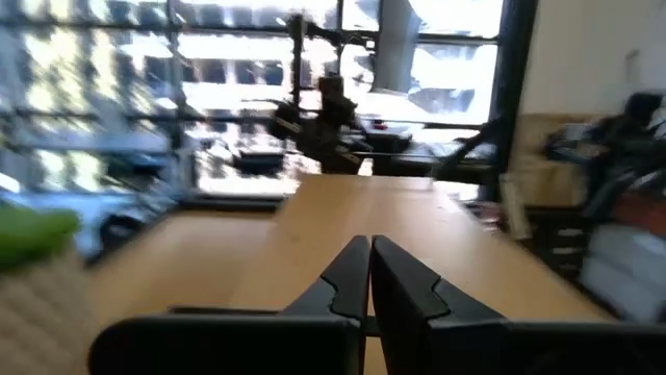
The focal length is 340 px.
The distance between the lens and the spot at pixel [134, 142] is 9 feet.
The distance between the lens and the spot at pixel [167, 26] is 10 feet.
The distance between the lens and the spot at pixel [147, 170] is 10 feet.
The distance between the lens and the spot at pixel [87, 42] is 10 feet.
The distance between the lens and the spot at pixel [136, 141] is 9 feet.
The distance between the lens and the spot at pixel [76, 102] is 10 feet.
